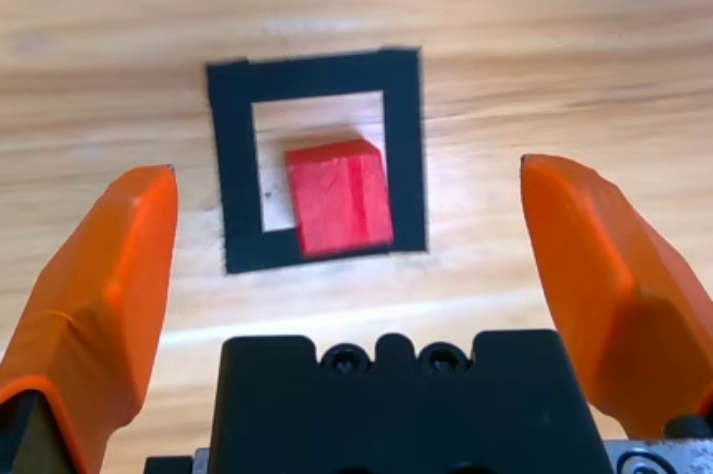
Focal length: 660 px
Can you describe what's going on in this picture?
A gripper with two orange fingers is open above a light wooden surface. Between and beyond the fingers, a red block sits partly inside a black square outline and overlaps its lower edge.
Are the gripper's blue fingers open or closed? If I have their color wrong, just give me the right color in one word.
Orange
What's the red cube located at <337, 198>'s width?
Approximately 0.042 m
Distance, the red cube located at <337, 198> to the rectangle located at <403, 161>?
Approximately 0.053 m
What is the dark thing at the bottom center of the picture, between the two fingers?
Black body of the gripper
